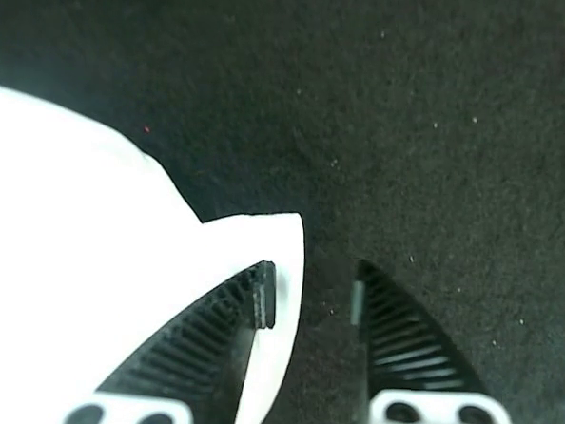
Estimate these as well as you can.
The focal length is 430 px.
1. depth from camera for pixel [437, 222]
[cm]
12.6
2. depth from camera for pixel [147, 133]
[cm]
12.1
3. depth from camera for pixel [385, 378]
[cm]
8.5
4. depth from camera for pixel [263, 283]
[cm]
12.5
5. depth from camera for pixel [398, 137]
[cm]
11.6
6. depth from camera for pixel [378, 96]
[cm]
11.2
